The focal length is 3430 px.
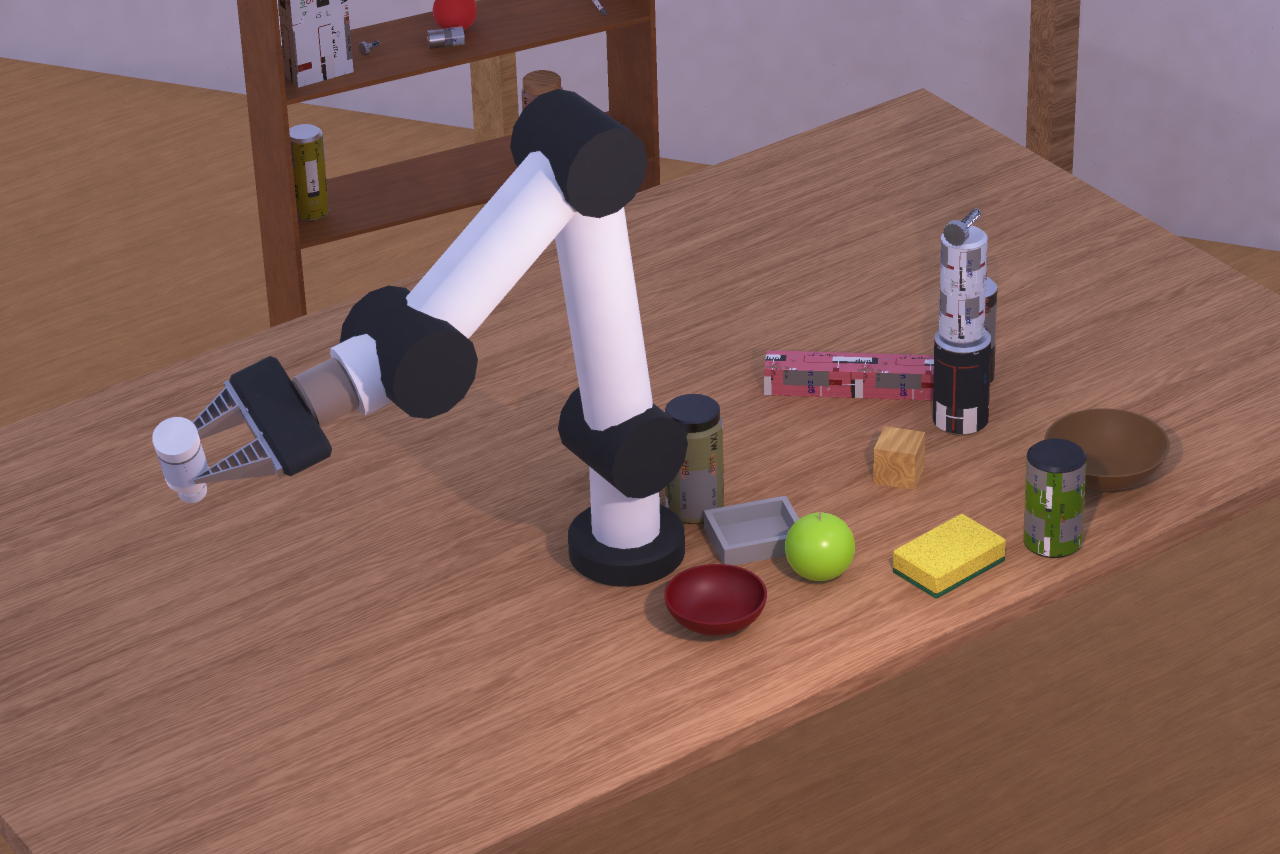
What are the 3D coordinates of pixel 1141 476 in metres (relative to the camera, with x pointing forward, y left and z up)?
(3.899, -0.570, -0.056)

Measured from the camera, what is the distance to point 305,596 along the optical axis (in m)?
3.813

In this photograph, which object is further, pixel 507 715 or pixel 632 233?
pixel 632 233

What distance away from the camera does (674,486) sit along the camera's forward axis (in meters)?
3.884

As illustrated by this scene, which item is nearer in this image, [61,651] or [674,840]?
[61,651]

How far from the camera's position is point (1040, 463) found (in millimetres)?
3775

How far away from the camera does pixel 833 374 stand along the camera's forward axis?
161.64 inches

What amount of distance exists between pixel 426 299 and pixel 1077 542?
830mm

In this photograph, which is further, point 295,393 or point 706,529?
point 706,529

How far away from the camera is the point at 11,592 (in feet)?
12.584

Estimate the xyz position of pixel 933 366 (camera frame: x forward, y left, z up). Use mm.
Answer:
(4104, -351, 72)

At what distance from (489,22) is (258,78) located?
350mm

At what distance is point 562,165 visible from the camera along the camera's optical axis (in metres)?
3.496

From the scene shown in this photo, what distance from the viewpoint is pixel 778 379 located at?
13.509 feet

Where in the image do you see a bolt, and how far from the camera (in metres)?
(960,229), 3.895 metres

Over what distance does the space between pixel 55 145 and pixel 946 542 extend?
127.23 inches

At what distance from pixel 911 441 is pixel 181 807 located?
972 millimetres

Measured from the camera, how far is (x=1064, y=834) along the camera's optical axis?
4.818 m
